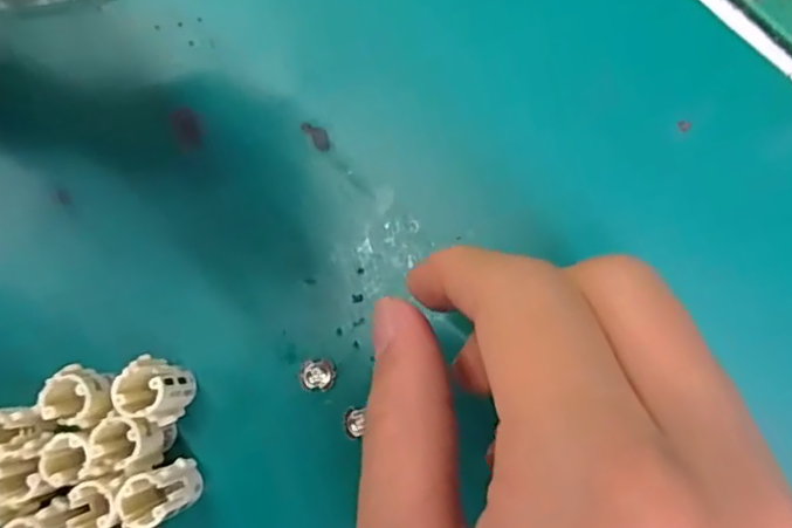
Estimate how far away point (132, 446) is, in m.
0.184
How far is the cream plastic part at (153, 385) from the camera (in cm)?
19.5
